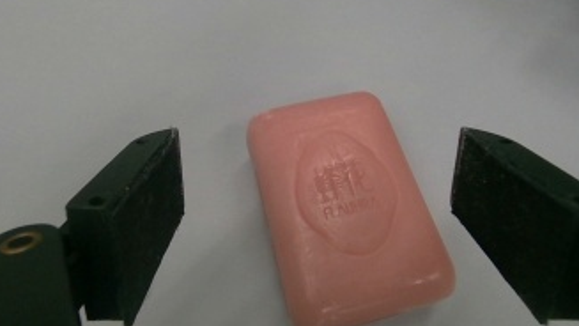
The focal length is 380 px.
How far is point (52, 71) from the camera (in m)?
0.182
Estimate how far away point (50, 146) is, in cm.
16.2
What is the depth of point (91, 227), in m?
0.065
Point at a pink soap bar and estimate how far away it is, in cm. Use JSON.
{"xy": [365, 266], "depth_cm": 11.2}
